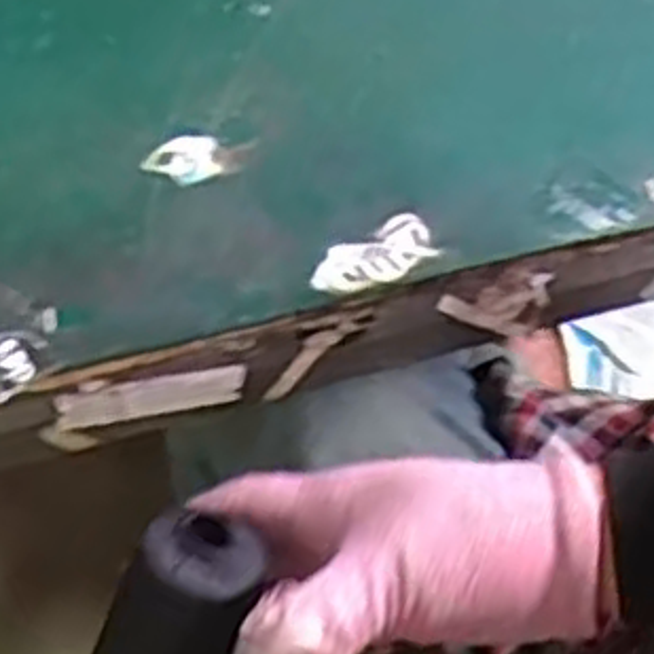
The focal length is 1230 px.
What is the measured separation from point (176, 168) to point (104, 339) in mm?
71

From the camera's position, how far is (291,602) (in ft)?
1.287

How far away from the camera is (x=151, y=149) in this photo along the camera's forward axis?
1.490 feet

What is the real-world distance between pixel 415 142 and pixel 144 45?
0.115 meters

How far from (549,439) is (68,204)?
226 mm

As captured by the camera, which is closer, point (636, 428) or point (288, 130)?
point (288, 130)

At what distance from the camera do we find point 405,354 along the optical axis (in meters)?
0.476

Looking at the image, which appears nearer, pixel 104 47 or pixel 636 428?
pixel 104 47

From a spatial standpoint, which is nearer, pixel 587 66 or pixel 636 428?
pixel 587 66

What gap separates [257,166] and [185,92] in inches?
1.76

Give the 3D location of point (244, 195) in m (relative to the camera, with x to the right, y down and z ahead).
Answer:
(-0.029, -0.047, 0.442)

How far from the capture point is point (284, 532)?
43.7 centimetres

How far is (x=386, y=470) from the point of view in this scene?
1.411ft

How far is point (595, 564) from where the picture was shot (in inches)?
15.70

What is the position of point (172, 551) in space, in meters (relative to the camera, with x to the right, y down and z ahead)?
(-0.050, 0.073, 0.418)

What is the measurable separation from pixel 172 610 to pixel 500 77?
22.6 cm

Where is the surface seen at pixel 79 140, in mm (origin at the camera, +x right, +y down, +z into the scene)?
(-90, -68, 454)

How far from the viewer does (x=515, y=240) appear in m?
0.425

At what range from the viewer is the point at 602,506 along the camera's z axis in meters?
0.396

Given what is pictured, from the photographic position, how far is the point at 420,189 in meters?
0.439

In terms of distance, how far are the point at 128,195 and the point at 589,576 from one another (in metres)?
0.205
